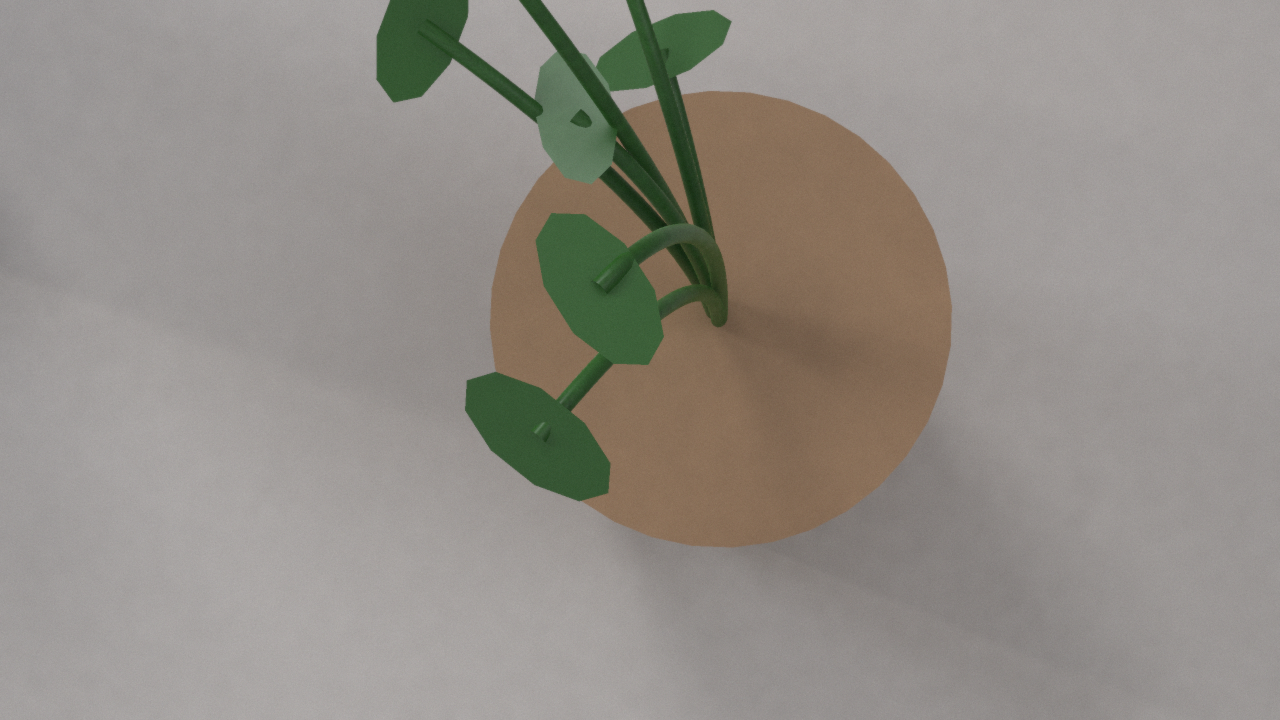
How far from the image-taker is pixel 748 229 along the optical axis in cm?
86.1

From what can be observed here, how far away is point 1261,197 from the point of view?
0.970m

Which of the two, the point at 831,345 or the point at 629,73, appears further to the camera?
the point at 831,345

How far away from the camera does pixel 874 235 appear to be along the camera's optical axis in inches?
33.87

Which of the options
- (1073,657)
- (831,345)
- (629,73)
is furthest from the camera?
(1073,657)

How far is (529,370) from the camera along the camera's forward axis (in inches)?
33.70

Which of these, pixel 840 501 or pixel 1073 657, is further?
pixel 1073 657

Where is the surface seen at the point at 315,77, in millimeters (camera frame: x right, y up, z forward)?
(-96, 83, 977)

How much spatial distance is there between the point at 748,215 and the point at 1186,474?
177 millimetres

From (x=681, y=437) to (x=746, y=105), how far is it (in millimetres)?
89

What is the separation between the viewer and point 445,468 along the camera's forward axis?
0.961m

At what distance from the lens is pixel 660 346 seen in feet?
2.810

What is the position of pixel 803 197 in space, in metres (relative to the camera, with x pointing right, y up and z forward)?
(0.042, 0.042, 0.862)

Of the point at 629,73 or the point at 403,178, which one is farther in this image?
the point at 403,178

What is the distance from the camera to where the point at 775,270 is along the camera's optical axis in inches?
33.82

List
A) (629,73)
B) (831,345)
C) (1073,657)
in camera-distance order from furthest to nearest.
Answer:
(1073,657) > (831,345) > (629,73)

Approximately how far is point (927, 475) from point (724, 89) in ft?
0.420

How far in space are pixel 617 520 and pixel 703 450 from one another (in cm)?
2.8

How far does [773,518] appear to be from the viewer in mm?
850

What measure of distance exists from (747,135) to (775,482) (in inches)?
3.58

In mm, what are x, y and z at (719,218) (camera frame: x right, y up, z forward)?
(21, 37, 861)

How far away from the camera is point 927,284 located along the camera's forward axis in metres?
0.858

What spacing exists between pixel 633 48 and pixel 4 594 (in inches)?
10.84
